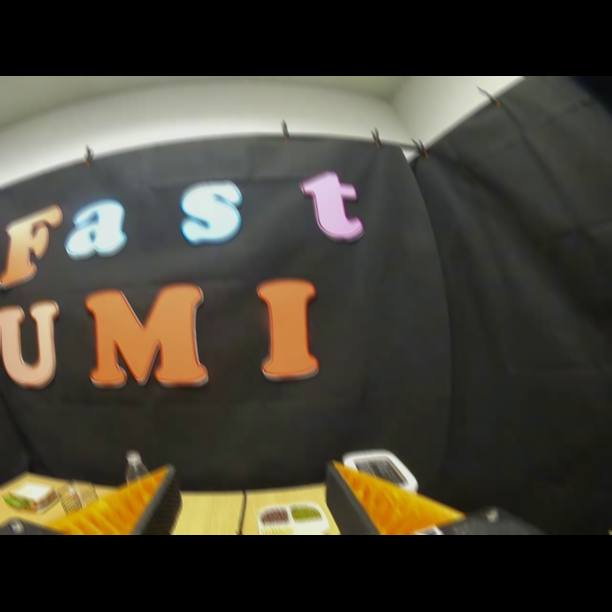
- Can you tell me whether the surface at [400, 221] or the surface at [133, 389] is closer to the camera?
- The surface at [133, 389]
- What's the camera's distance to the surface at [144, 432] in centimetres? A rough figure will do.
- 72 centimeters
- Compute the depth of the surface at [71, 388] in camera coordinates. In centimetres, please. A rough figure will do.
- 68 centimeters
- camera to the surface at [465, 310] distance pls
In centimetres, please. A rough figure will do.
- 93 centimeters
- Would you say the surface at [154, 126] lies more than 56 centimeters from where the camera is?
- Yep
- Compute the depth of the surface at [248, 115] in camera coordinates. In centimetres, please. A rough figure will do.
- 111 centimeters
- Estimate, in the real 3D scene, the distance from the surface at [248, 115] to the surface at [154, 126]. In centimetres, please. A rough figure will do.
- 42 centimeters
